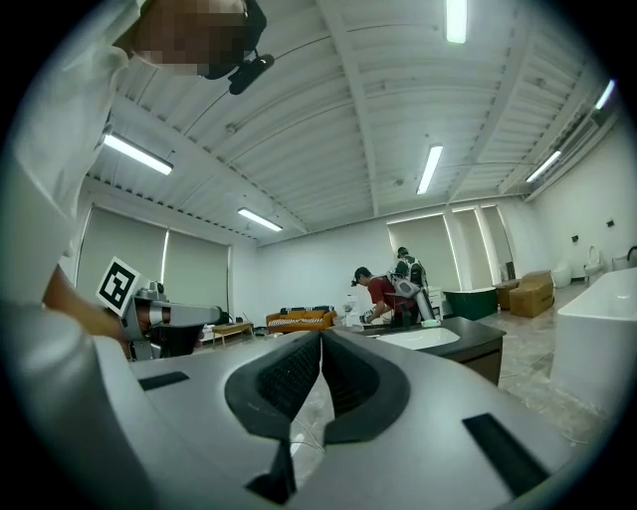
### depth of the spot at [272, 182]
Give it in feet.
7.6 feet

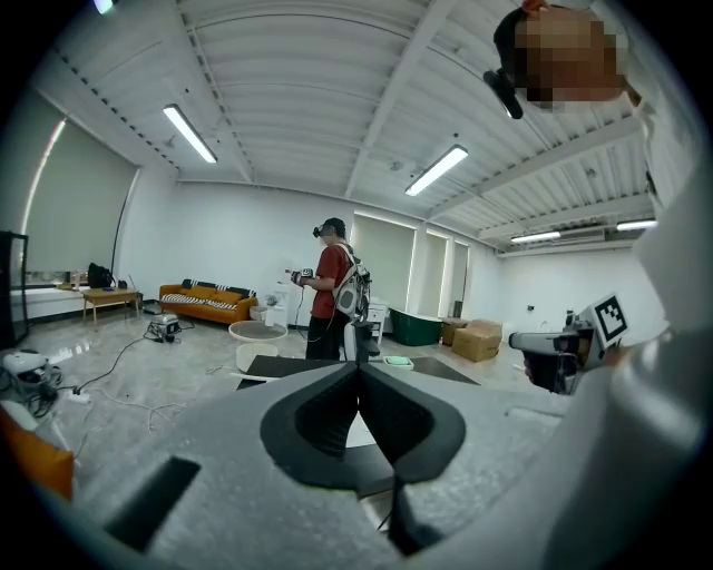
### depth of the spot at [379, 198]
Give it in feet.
10.5 feet

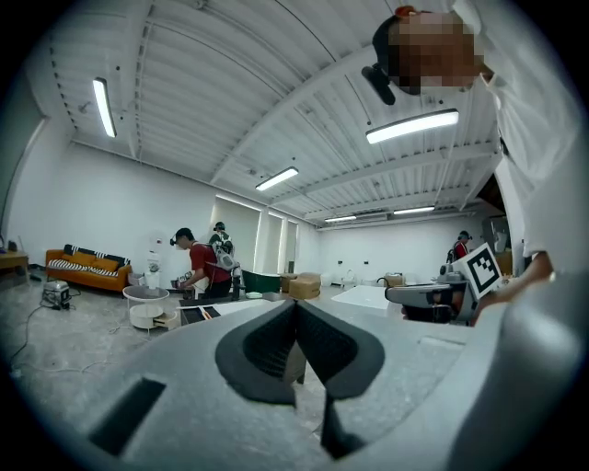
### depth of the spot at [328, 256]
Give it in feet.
20.0 feet

